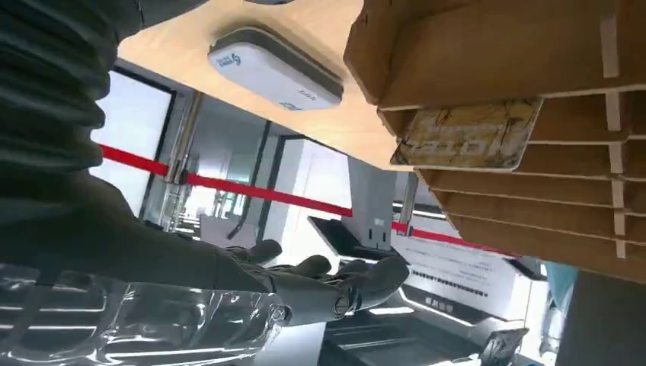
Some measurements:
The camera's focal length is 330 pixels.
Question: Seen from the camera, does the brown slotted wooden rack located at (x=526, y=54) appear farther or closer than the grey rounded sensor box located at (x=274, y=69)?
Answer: closer

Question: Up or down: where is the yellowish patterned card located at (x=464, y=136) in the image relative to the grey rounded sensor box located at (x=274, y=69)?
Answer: down

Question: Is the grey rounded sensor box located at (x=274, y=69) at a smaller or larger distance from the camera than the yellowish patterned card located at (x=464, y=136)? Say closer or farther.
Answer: farther

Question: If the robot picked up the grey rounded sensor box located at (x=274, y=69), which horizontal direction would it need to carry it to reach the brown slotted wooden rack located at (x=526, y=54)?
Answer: right

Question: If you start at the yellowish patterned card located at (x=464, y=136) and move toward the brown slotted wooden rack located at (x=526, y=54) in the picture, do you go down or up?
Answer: up

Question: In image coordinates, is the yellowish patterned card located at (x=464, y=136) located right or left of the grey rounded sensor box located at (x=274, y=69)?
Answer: right

